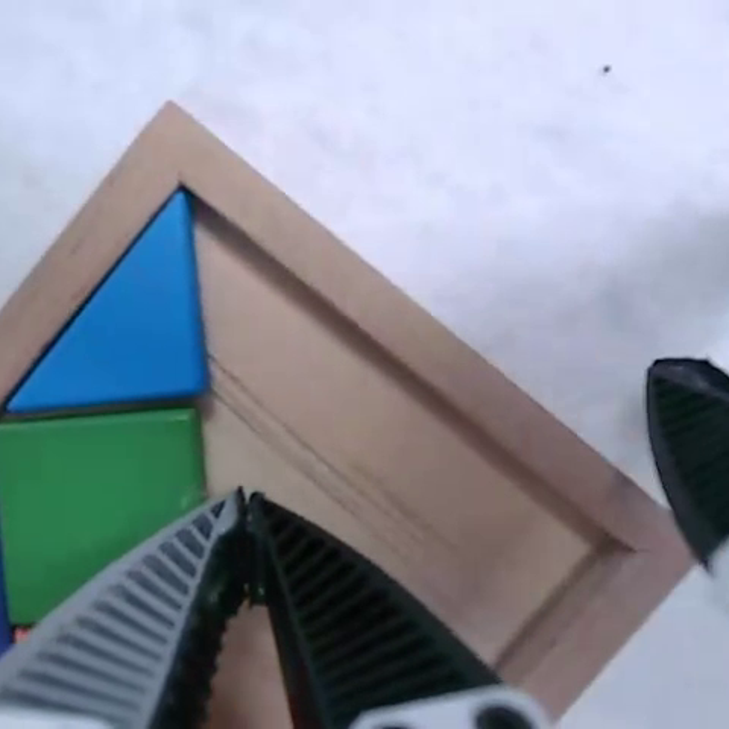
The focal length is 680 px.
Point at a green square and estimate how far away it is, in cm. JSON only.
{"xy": [96, 492], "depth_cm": 12.8}
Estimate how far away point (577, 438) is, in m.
0.128
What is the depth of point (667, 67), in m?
0.125
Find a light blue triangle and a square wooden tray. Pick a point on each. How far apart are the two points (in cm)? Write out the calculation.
Light blue triangle: pixel (128, 325), depth ~ 12.6 cm
Square wooden tray: pixel (407, 357), depth ~ 12.7 cm
Gap in the image plane ~ 5.2 cm
Depth gap = 12.7 - 12.6 = 0.1 cm
Total distance = sqrt(gap in the image plane**2 + depth gap**2) = sqrt(5.2**2 + 0.1**2) = 5.2 cm
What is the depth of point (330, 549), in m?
0.105
